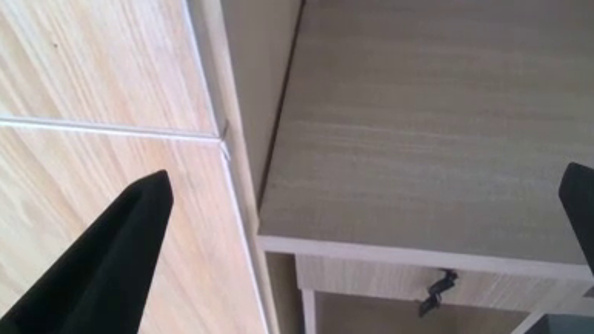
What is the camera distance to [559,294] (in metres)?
0.49

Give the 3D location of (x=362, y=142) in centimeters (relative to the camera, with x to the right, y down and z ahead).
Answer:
(6.5, -2.3, 49.4)

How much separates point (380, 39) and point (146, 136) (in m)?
0.33

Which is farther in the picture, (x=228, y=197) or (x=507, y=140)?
(x=507, y=140)

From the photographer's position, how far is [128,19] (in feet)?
0.92

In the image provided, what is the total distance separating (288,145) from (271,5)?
0.13 m

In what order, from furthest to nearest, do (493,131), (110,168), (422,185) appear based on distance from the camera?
(493,131) → (422,185) → (110,168)

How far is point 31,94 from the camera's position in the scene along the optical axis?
34.0 centimetres

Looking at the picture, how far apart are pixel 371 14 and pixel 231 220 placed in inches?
12.58

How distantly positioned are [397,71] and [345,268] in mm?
220

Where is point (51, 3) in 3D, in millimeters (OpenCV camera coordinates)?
(-128, -85, 279)

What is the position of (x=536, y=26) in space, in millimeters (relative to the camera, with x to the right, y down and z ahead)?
(283, -164, 599)

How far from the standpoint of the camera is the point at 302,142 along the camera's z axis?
19.46 inches

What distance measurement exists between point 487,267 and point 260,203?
0.678ft

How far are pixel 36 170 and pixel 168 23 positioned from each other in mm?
208

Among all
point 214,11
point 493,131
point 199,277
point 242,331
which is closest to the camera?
point 214,11

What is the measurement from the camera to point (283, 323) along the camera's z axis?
0.72m

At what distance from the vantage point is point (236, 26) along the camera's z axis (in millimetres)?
327

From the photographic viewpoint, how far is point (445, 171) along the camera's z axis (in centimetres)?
47.1

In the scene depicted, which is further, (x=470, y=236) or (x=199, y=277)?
(x=199, y=277)

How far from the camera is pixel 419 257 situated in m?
0.43

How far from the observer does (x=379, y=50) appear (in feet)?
1.89

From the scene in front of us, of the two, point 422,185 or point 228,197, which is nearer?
point 228,197
